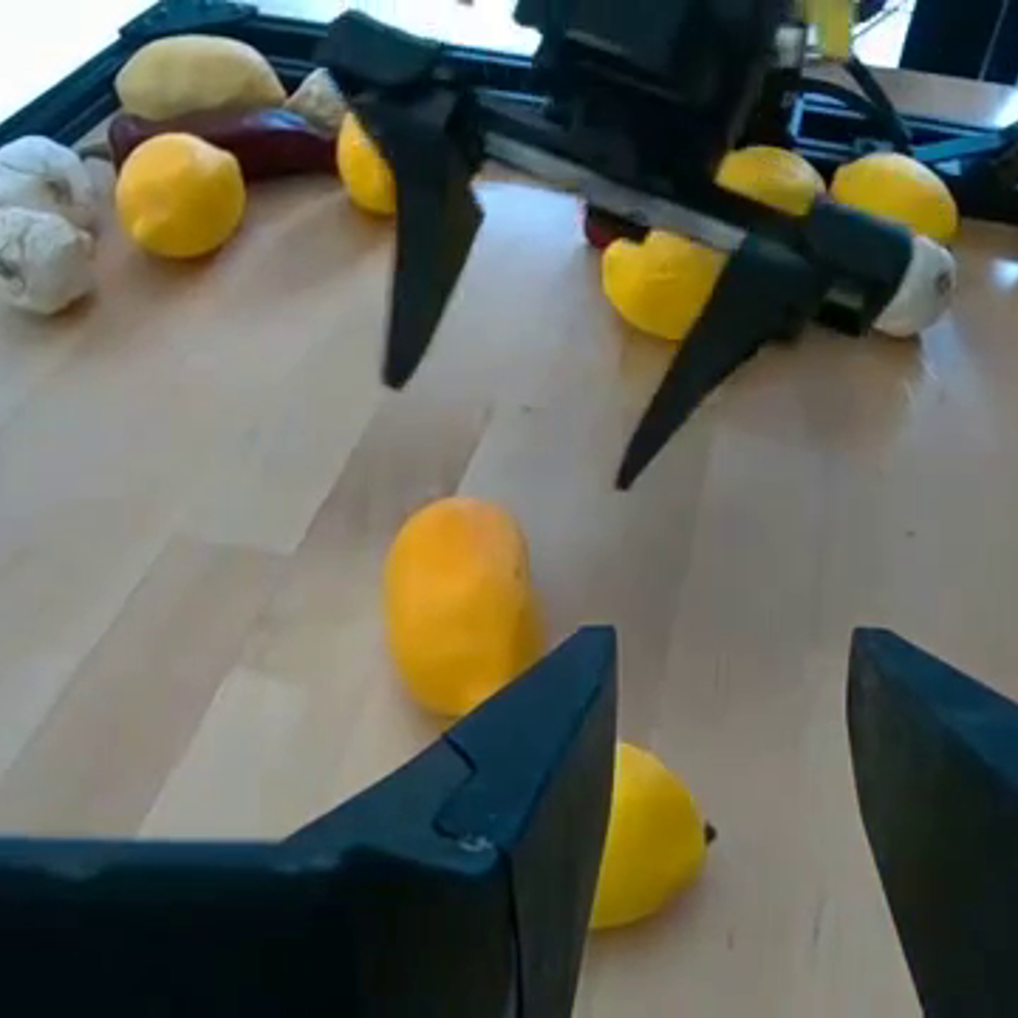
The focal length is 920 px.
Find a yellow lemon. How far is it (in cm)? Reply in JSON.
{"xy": [179, 188], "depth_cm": 41.9}
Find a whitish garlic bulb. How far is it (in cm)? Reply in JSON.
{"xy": [29, 244], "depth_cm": 38.5}
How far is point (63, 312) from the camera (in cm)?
41.2
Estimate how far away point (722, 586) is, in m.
0.336
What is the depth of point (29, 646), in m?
0.302
